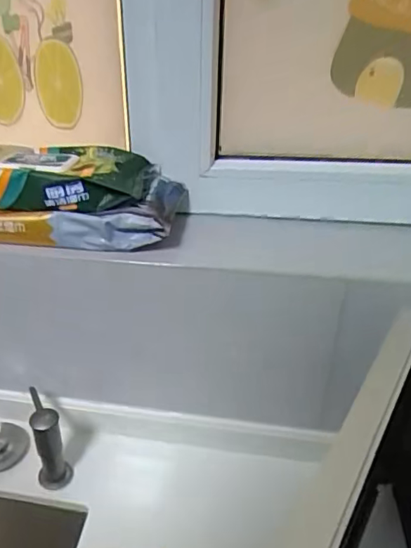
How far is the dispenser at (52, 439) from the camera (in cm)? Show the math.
Edge pixels: (34, 387), (52, 490)
Real size ~ 14.2 cm
Size in the image = sqrt((52 - 34)**2 + (490 - 387)**2) = 105 px
Focal length ~ 540 px
Distance from the camera = focal length * real size / size in the image = 540 * 14.2 / 105 = 73.0 cm
